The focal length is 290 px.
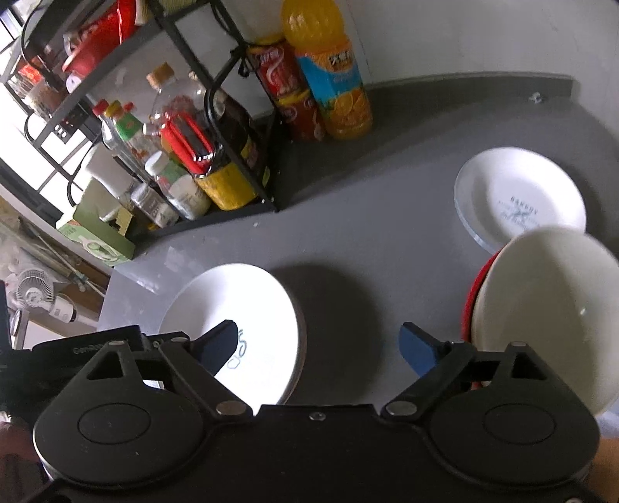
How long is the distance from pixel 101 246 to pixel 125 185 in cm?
13.9

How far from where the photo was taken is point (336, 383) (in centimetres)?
26.7

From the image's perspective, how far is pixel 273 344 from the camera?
0.289 meters

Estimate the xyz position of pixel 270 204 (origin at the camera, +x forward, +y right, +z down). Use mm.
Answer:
(395, -54, -65)

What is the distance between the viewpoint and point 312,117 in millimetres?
419

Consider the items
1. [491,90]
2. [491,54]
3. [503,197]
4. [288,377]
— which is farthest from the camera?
[491,90]

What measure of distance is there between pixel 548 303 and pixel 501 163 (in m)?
0.194

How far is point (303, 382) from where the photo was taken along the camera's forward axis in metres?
0.280

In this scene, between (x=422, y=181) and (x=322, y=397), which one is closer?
(x=322, y=397)

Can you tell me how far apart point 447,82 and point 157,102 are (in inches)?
17.09

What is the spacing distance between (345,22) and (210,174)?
0.302 meters

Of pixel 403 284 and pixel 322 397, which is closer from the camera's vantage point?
pixel 322 397

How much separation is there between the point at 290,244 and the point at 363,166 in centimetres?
15.4

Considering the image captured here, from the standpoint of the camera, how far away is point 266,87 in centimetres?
38.5

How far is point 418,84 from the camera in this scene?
39.1cm

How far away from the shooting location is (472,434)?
0.042 metres

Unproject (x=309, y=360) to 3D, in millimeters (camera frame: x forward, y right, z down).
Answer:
(290, -1, 115)

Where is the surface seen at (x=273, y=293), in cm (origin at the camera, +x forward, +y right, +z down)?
(30.5, -3.9, 4.4)

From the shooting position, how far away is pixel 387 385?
0.248m

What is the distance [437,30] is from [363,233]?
34.4 centimetres

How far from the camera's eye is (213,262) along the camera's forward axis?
0.407 meters

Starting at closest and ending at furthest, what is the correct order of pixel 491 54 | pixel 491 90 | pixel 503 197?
pixel 503 197 → pixel 491 54 → pixel 491 90

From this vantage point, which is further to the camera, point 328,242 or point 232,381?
point 328,242
